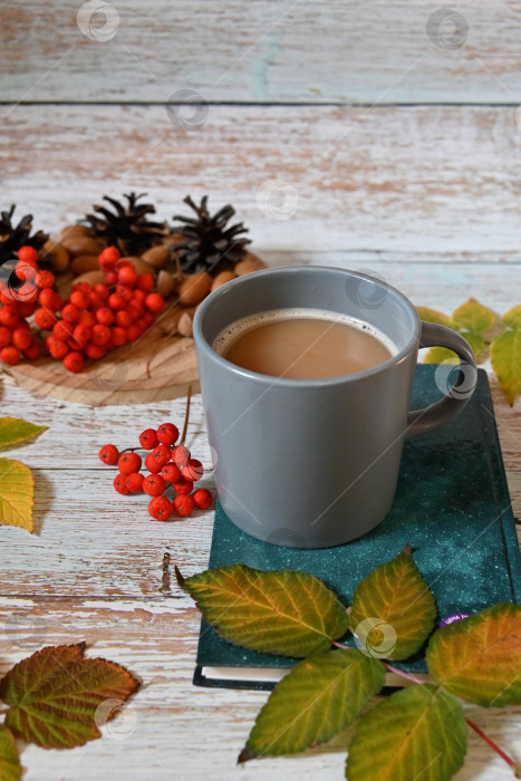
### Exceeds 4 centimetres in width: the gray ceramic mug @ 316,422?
Yes.

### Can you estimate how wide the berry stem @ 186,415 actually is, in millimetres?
About 2 millimetres.

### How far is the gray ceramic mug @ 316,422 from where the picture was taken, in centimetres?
About 48.5 centimetres.

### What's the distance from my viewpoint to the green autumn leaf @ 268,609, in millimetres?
About 492 millimetres.

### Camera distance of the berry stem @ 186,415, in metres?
About 0.608 metres.

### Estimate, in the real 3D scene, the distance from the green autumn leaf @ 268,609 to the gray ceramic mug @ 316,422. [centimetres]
About 7.2 centimetres.

